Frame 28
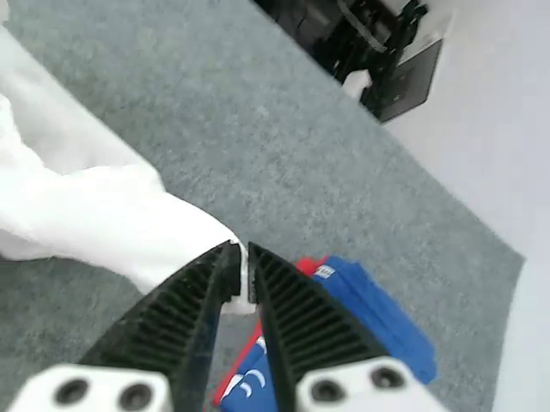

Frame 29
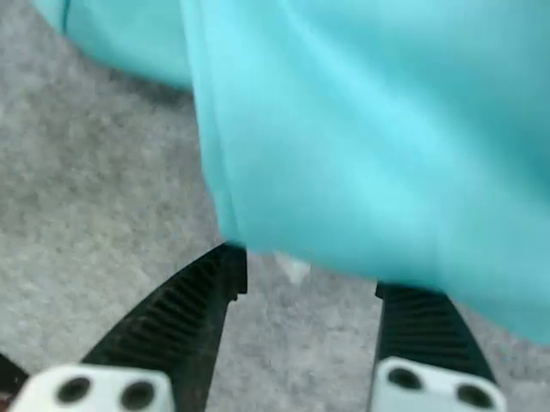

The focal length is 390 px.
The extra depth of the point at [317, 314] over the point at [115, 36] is 0.07 metres.
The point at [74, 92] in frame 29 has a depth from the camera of 0.14 metres.
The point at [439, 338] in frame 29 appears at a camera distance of 0.09 metres.
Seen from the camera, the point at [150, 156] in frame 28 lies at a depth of 0.37 metres.
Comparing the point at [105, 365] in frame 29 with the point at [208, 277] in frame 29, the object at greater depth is the point at [208, 277] in frame 29.
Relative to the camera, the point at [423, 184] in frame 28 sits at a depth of 0.56 metres.
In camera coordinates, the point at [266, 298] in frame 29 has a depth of 0.19 metres.
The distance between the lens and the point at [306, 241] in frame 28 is 0.44 metres.
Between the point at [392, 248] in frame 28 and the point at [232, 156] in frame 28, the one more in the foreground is the point at [232, 156] in frame 28.
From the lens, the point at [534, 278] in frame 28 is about 0.61 metres away.
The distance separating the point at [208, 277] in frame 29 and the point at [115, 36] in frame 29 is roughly 0.08 metres.
